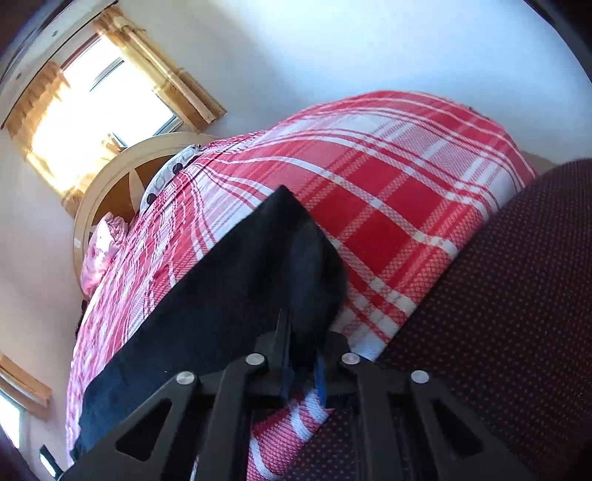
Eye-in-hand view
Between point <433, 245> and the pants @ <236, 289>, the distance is 4.9 in.
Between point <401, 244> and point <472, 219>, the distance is 2.0 in.
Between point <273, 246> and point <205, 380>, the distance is 3.8 in.
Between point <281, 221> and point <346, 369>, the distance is 4.3 in.
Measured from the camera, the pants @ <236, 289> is 5.7 in away.
